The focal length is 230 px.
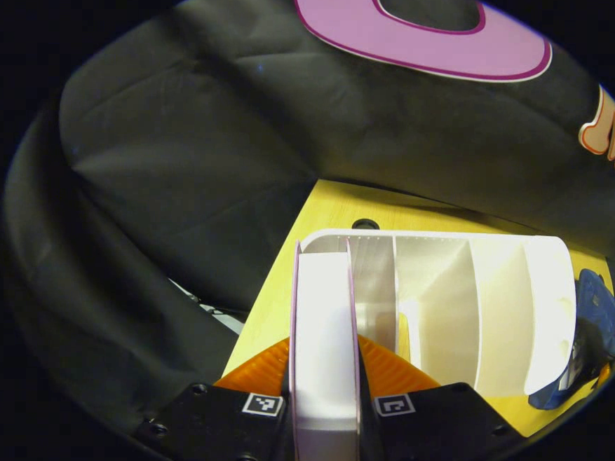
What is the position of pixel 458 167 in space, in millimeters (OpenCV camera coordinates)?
(222, -113, 269)

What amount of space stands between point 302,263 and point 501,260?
0.782 ft

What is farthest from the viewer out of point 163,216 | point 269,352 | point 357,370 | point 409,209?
point 409,209

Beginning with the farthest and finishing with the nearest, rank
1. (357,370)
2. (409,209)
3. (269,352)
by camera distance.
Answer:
(409,209)
(269,352)
(357,370)

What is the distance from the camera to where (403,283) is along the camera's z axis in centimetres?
25.6

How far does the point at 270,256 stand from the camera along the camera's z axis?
57.7 cm

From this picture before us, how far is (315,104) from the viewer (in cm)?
27.5

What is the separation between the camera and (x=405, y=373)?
0.080m

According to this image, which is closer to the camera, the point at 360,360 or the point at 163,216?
the point at 360,360

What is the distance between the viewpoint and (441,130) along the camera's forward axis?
0.228 m

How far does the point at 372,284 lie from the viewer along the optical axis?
0.251 m

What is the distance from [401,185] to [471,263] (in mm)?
235

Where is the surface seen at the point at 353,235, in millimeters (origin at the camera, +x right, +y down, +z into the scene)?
(38, 5, 187)

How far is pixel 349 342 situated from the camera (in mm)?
100

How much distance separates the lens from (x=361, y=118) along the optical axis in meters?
0.273

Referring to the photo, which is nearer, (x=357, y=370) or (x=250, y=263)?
(x=357, y=370)

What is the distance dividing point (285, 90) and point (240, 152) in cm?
15.2

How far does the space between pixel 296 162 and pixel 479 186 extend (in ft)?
1.105

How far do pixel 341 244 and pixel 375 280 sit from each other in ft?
0.275

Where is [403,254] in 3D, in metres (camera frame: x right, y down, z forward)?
(0.095, 0.027, 0.207)

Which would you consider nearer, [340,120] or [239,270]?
[340,120]

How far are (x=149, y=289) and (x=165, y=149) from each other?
33.7 cm

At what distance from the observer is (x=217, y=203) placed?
42.2 cm
